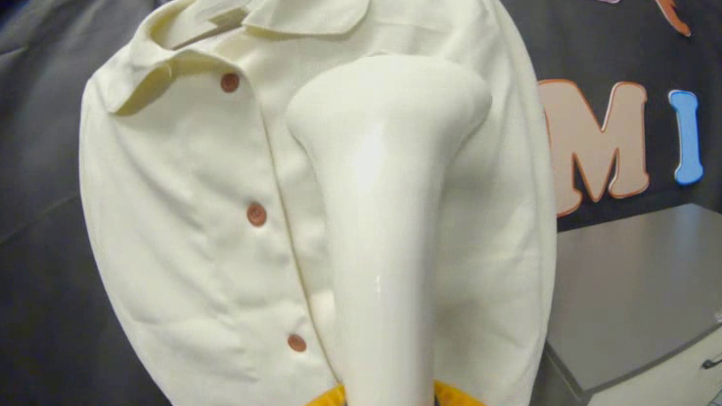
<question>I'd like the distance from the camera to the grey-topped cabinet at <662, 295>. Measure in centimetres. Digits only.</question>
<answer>22.0</answer>
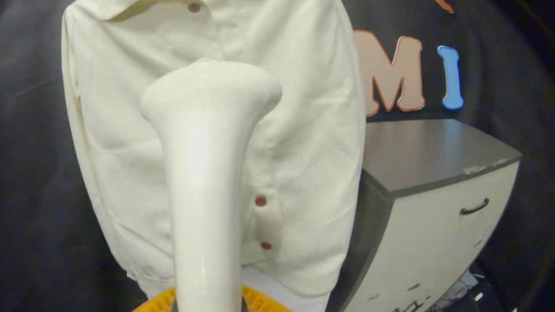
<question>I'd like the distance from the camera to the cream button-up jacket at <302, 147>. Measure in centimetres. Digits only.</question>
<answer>29.4</answer>
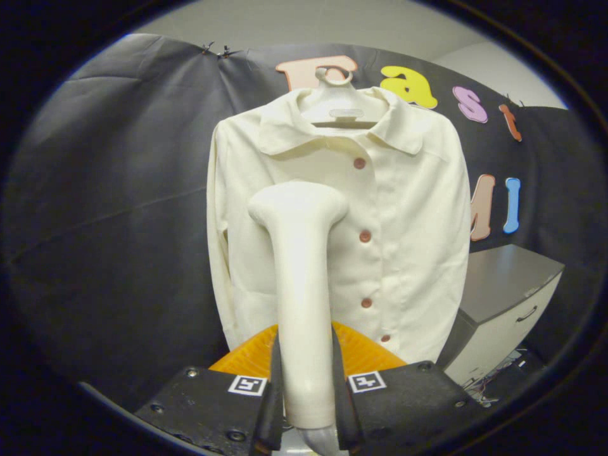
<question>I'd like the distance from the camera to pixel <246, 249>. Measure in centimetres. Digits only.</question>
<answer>25.5</answer>
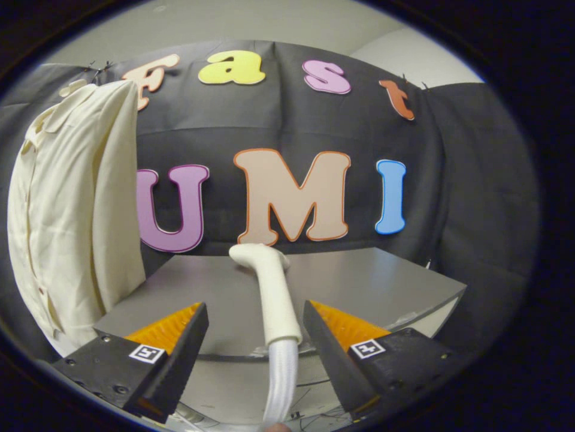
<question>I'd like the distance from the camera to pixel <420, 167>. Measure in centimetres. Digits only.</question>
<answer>69.3</answer>
